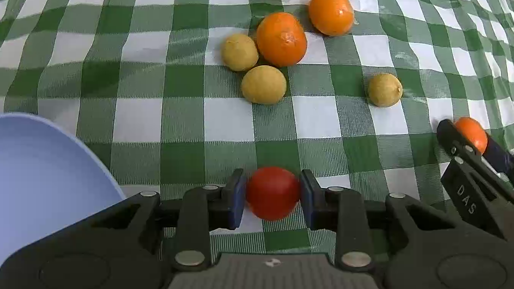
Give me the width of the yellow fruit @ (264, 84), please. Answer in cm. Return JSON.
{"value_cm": 3}
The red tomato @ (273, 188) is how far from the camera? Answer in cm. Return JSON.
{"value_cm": 14}
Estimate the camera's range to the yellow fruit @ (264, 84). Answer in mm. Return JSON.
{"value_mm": 178}
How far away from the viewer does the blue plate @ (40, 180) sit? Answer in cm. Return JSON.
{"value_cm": 12}
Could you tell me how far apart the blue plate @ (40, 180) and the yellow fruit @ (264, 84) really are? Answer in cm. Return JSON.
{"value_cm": 16}
